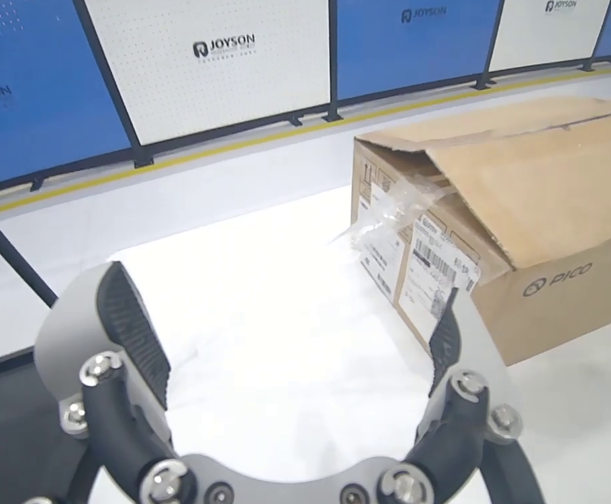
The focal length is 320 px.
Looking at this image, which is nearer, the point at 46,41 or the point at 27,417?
the point at 27,417

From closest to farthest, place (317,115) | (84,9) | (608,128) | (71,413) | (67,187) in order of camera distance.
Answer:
(71,413), (608,128), (84,9), (67,187), (317,115)

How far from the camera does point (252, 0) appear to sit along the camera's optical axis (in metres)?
1.97

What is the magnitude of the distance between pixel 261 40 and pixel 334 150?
2.794 feet

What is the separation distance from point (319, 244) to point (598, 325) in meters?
0.34

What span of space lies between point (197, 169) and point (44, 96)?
99.3cm

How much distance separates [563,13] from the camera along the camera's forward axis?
2689 mm

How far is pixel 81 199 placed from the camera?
196.4 cm

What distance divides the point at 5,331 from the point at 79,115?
1492 mm

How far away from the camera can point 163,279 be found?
1.481 feet

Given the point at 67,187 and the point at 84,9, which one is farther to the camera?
the point at 67,187

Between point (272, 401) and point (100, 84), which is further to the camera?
point (100, 84)

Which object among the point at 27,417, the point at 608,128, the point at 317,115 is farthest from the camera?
the point at 317,115

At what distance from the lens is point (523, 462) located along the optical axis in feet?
0.24

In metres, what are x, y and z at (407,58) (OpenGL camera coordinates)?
(0.760, 1.445, -2.488)

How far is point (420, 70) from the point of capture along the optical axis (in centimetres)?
258.1

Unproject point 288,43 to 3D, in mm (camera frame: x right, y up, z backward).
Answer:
(-117, 1386, -2175)

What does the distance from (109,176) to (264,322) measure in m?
2.29

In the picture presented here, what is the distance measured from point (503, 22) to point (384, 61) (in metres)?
1.07

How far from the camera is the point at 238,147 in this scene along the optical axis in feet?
7.68

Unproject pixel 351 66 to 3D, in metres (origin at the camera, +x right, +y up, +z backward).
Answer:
(0.328, 1.337, -2.392)

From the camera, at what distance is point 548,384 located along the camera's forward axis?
30.9 cm

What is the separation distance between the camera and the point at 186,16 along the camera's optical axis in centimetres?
189.4
